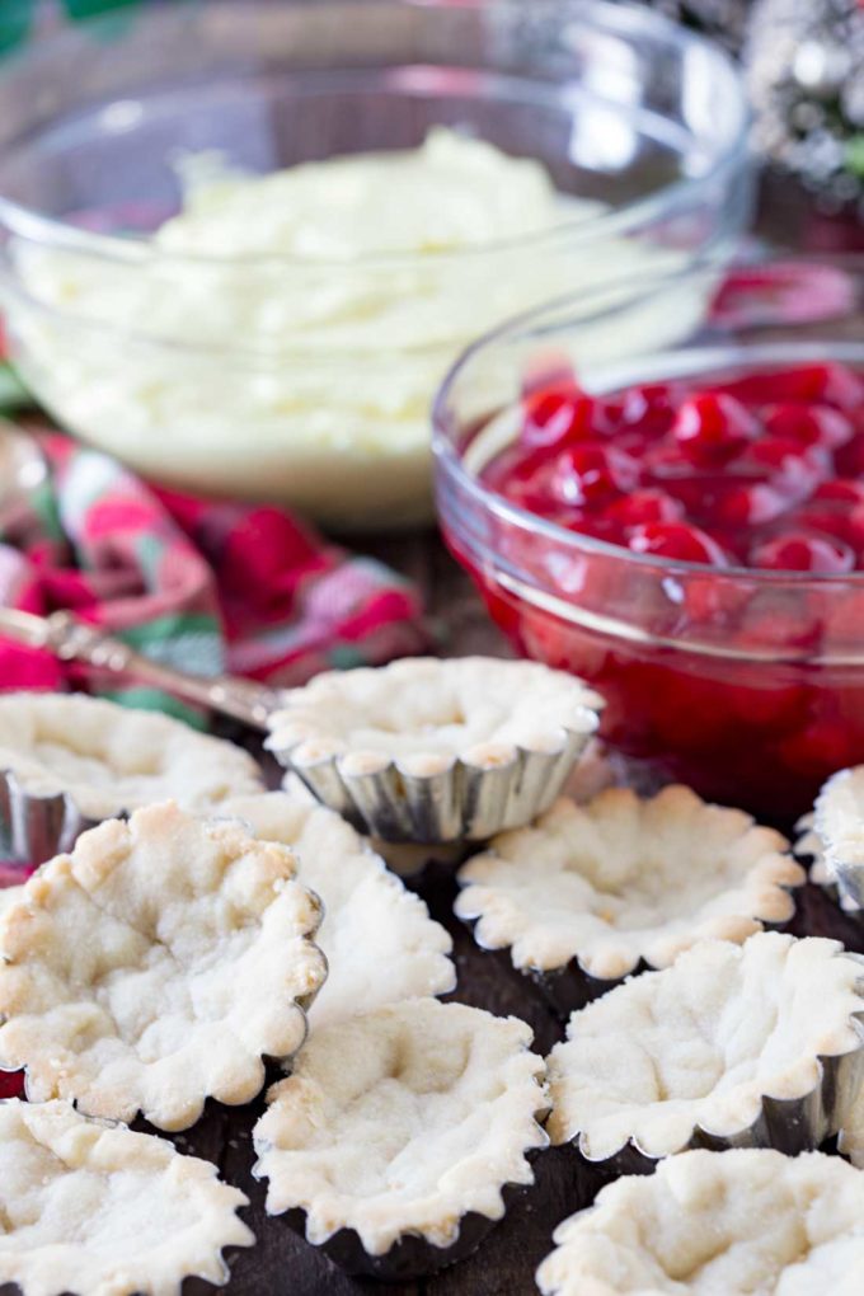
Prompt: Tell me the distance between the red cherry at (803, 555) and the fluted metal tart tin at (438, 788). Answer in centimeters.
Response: 10.1

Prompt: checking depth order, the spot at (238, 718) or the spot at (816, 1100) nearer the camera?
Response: spot at (816, 1100)

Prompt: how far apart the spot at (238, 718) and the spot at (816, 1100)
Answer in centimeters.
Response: 21.8

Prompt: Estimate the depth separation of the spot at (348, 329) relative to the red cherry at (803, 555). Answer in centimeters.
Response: 14.2

